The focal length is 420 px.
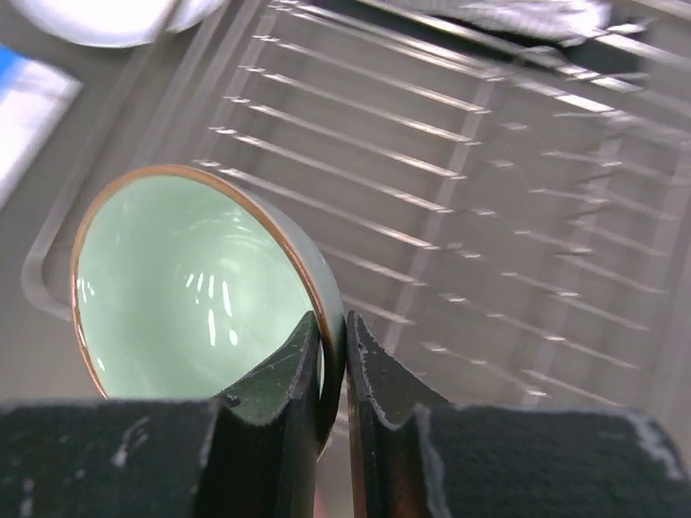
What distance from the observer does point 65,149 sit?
36.6cm

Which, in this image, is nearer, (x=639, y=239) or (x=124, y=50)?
(x=639, y=239)

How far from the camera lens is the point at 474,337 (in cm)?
33.5

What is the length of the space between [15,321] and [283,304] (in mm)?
301

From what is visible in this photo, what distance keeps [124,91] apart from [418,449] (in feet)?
1.408

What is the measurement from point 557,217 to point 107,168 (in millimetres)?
385

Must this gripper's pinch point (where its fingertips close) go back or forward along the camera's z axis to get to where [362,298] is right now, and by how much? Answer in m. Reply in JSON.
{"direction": "forward", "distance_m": 0.192}

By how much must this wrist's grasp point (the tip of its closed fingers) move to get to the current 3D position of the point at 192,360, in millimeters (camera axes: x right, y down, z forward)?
(-60, 21, 26)

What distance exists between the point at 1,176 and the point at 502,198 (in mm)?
423

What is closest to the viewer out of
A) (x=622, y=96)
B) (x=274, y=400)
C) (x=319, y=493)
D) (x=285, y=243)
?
(x=274, y=400)

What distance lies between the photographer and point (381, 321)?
0.338m

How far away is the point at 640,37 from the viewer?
0.378 metres

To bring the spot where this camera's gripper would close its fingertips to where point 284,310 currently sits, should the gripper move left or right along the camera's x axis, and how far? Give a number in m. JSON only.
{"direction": "left", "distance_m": 0.020}

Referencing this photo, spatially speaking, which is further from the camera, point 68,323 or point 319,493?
point 68,323

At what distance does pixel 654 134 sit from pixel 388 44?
0.246 meters

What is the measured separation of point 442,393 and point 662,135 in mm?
294

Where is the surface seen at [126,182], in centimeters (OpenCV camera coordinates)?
(-7.5, -2.7, 14.5)

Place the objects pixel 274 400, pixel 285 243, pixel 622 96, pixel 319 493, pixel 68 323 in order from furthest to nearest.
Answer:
pixel 622 96 → pixel 68 323 → pixel 319 493 → pixel 285 243 → pixel 274 400

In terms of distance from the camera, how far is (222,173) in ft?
1.183

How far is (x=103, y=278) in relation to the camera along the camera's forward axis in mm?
163

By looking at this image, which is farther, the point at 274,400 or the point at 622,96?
the point at 622,96

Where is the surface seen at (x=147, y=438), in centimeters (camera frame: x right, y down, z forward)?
(-1.5, 1.3, 3.2)

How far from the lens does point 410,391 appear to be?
8.1cm

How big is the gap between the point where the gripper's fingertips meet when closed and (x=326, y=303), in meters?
0.021

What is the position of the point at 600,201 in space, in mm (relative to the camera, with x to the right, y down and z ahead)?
(215, -52, 353)

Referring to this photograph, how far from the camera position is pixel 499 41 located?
14.76 inches

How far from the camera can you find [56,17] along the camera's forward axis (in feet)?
1.139
